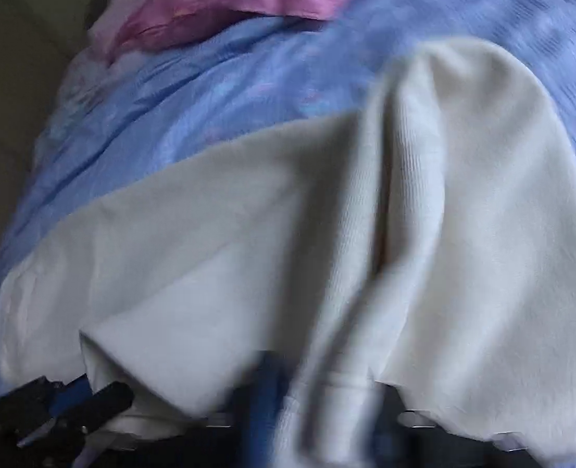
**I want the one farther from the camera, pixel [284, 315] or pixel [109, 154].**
Pixel [109, 154]

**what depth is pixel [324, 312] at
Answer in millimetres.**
114 millimeters

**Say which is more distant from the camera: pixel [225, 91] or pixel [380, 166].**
Pixel [225, 91]

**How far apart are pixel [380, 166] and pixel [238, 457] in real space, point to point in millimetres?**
118 millimeters

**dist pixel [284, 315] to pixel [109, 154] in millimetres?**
382 millimeters

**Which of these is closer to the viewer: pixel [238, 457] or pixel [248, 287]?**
Pixel [238, 457]

